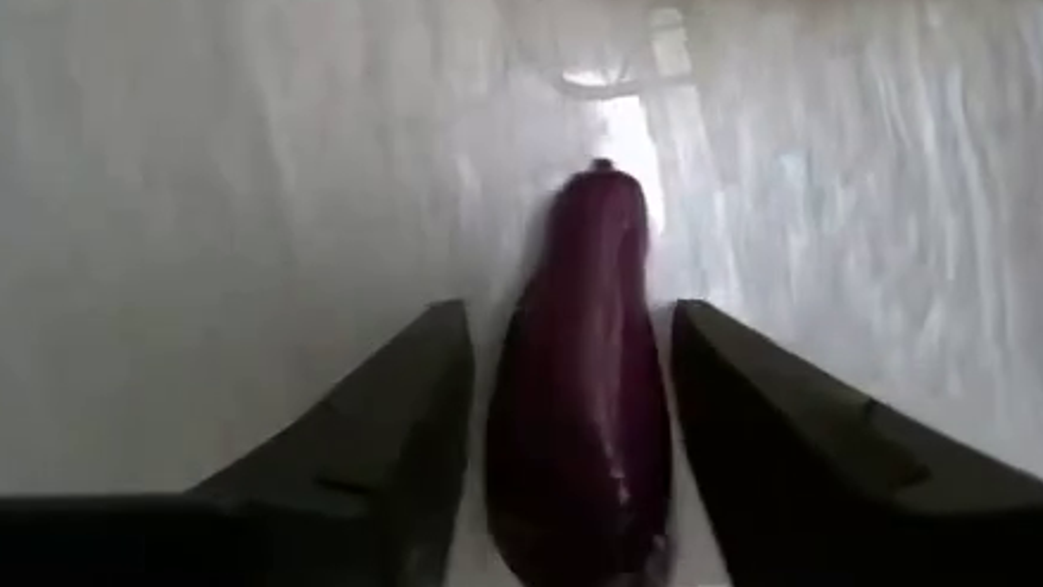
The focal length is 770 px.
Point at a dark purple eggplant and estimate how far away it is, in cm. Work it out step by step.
Position in the image: (578, 436)
Edges: (492, 394), (664, 394)
Size in pixels = 664 − 492 = 172 px
Real size ≈ 2.2 cm
Depth = focal length × real size ÷ size in pixels = 770 × 2.2 ÷ 172 = 9.8 cm
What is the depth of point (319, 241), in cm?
10.6
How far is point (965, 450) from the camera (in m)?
0.064
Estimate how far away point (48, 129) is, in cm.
10.5
